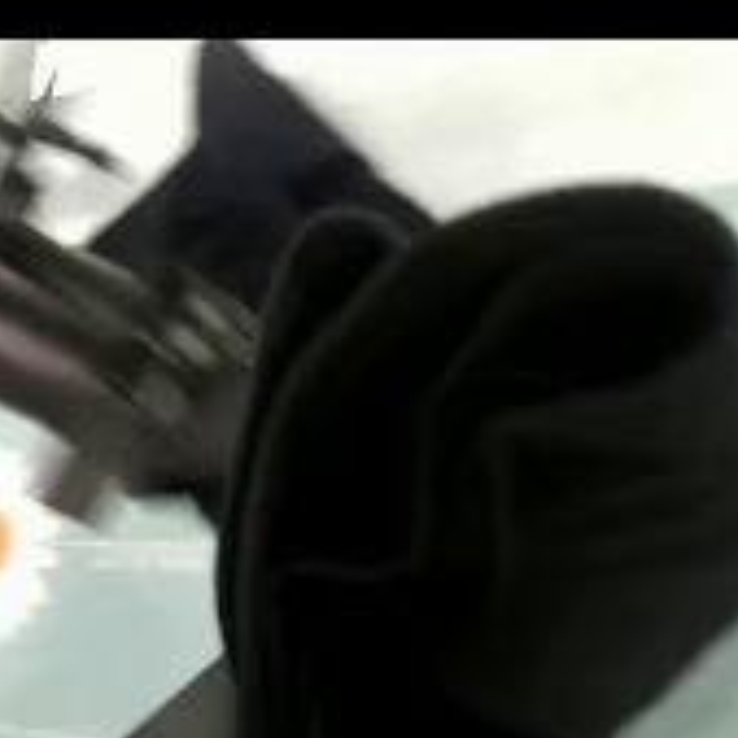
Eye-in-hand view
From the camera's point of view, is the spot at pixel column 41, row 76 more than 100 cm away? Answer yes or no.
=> No
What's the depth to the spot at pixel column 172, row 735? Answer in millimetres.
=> Around 137 mm
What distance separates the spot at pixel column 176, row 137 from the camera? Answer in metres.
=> Around 0.550 m
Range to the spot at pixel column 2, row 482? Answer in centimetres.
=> Around 58.7 cm
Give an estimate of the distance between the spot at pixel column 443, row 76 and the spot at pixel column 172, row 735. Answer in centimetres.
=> Around 39.3 cm
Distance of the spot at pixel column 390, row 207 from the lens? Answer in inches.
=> Around 18.7 in
